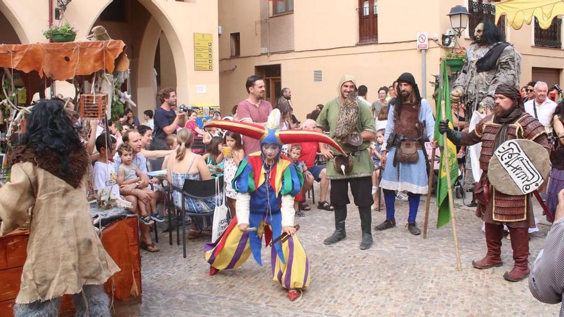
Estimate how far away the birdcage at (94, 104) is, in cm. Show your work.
Opposite edges: (79, 106), (106, 106)
Physical size ≈ 24.6 cm
Size in pixels = 106 − 79 = 27 px
Focal length ≈ 540 px
Distance = focal length × physical size / size in pixels = 540 × 24.6 / 27 = 492.0 cm
